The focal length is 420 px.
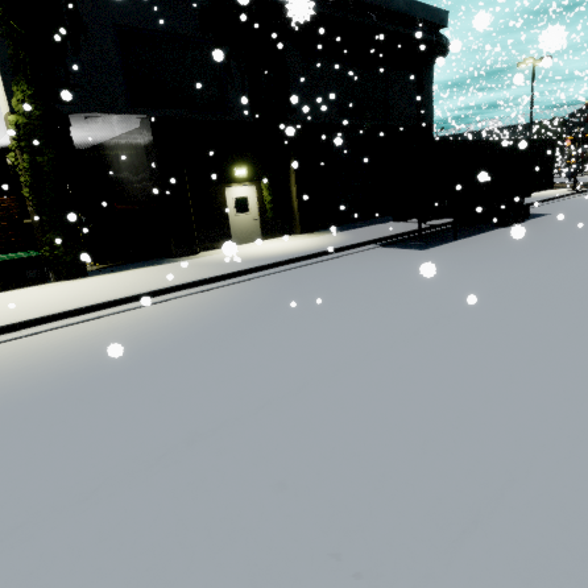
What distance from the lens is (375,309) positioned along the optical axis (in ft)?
28.2

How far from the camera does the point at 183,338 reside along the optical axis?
8.09 meters

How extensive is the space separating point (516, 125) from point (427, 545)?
245ft

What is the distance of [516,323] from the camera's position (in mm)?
6991

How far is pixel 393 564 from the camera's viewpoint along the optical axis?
2893mm

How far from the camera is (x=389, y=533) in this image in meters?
3.15

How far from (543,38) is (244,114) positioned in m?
17.1

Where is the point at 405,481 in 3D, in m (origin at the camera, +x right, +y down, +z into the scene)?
(0.99, 1.67, 3.65)

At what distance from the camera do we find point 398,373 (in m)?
5.71

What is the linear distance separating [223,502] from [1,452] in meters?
2.92

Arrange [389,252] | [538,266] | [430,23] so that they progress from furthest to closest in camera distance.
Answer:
[430,23], [389,252], [538,266]

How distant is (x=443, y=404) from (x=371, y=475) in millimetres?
1508

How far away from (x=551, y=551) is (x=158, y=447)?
3749mm

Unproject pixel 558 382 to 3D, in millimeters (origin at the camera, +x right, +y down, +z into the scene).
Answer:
(3256, 1100, 4962)

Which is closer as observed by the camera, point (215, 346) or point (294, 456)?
point (294, 456)

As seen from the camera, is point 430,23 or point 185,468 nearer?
point 185,468

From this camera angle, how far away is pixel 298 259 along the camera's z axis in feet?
46.1

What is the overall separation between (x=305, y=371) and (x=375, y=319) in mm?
2400

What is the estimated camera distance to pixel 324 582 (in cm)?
283

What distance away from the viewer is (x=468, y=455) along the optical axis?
3888 millimetres

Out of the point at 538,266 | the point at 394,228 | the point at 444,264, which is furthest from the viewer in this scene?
the point at 394,228

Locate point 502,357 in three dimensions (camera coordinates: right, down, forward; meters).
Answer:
(2.97, 0.91, 5.78)

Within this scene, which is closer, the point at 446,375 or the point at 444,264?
the point at 446,375
